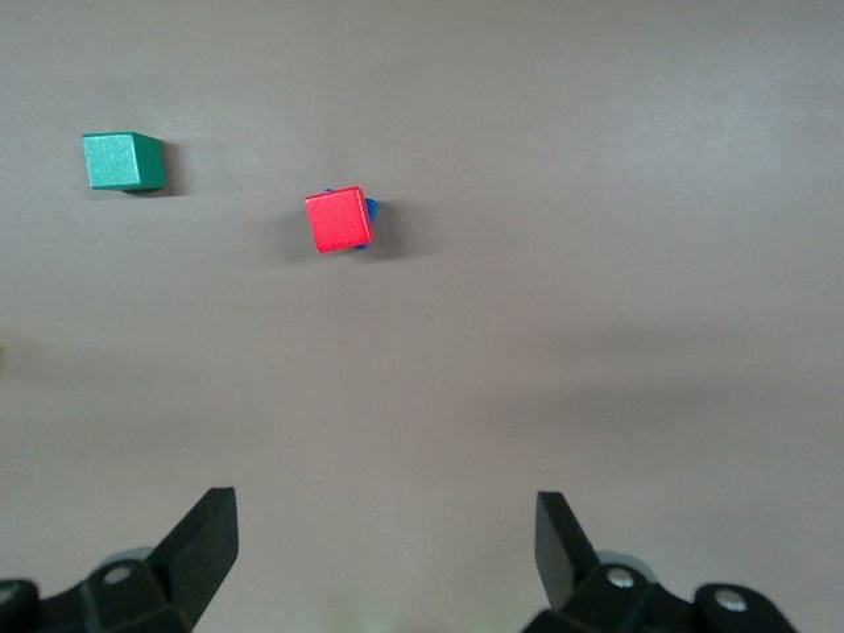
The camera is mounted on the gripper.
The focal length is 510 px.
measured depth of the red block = 450 mm.
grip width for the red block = 51 mm.
